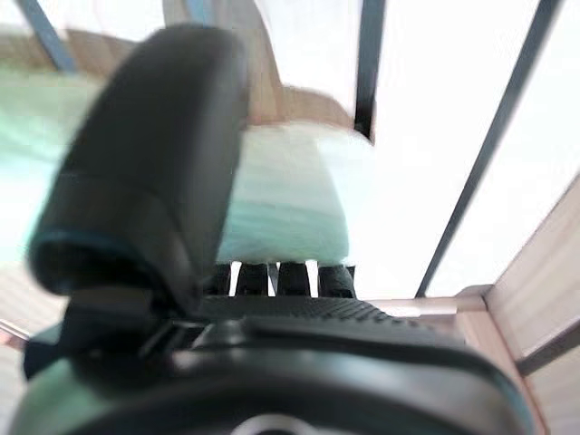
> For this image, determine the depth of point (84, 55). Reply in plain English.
The z-distance from the camera to point (84, 55) is 12.4 cm.
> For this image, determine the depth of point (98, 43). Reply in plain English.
The z-distance from the camera to point (98, 43) is 12.2 cm.
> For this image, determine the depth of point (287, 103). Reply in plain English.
The z-distance from the camera to point (287, 103) is 14.4 cm.
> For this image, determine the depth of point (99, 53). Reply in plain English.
The z-distance from the camera to point (99, 53) is 12.4 cm.
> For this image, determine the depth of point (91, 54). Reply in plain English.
The z-distance from the camera to point (91, 54) is 12.4 cm.
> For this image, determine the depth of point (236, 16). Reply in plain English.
The z-distance from the camera to point (236, 16) is 11.8 cm.
